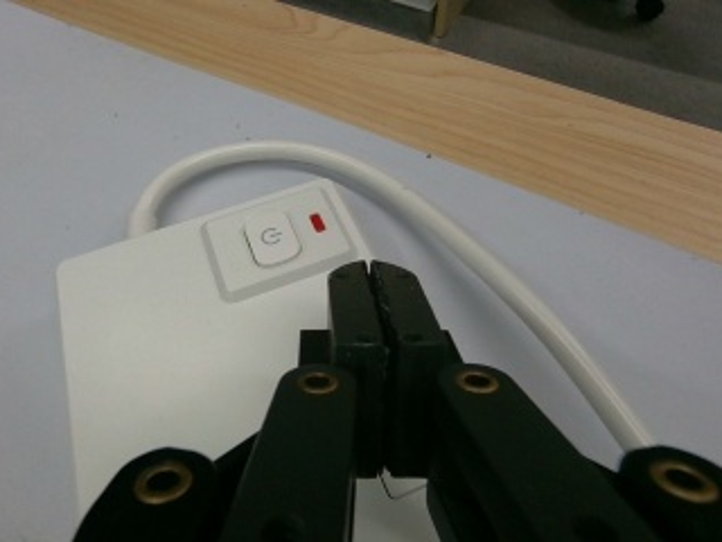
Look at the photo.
- Can you tell how far the white power button at (x=271, y=238) is from the camera? No need to be exact. Tell me briefly.
- 14 cm, roughly.
